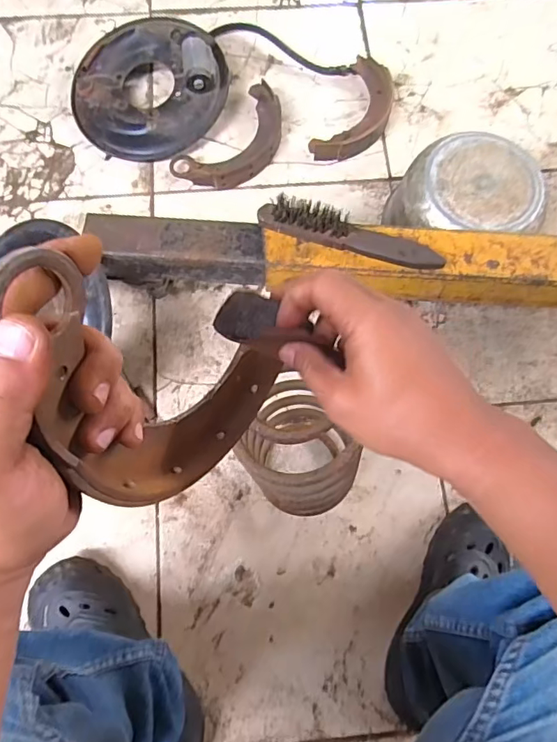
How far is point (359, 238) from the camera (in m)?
0.601
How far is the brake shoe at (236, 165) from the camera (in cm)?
86.0
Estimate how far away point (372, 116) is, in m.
0.860
